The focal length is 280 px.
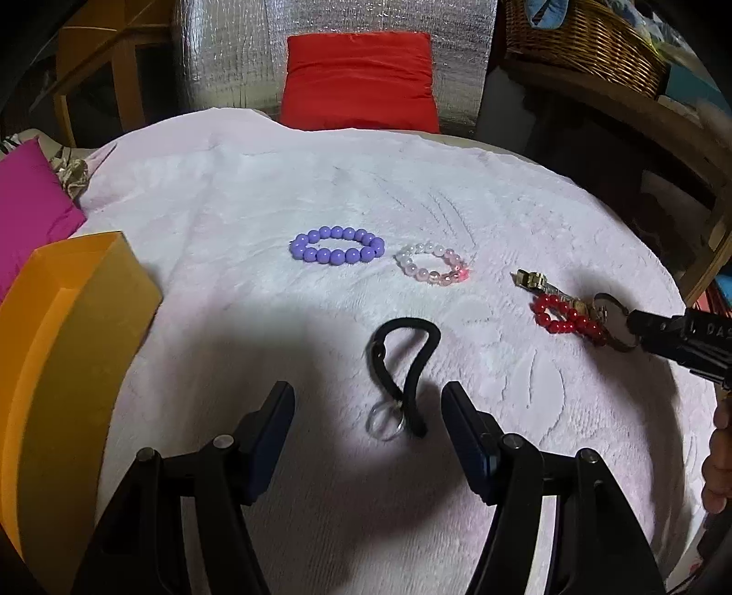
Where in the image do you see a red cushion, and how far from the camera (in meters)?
[359, 77], 0.516 meters

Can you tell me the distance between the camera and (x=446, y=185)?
10.89 inches

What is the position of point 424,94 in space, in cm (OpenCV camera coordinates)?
(15.2, -56.3, 54.7)

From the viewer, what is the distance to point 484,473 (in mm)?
66

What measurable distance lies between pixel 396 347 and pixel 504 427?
0.231 ft

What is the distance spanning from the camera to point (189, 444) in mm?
106

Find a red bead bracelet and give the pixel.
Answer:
[567,317]

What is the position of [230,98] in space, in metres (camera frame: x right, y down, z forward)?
(-0.446, -0.716, 0.647)

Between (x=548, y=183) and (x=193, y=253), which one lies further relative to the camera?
(x=548, y=183)

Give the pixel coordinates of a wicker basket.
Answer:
(581,41)

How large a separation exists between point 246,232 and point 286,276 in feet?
0.234

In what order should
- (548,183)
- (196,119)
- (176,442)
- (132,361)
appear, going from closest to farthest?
1. (176,442)
2. (132,361)
3. (548,183)
4. (196,119)

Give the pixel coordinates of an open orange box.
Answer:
(68,347)

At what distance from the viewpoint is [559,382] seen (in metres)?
0.136

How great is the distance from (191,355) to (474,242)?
21.5cm

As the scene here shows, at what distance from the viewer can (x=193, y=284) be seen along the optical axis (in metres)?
0.168

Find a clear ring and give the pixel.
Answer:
[370, 423]

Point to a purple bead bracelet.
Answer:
(336, 247)

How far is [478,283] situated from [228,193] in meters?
0.265

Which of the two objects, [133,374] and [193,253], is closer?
[133,374]

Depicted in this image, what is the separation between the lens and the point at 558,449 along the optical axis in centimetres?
11.0

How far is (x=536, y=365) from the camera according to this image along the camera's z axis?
0.142 metres

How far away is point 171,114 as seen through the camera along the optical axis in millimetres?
594
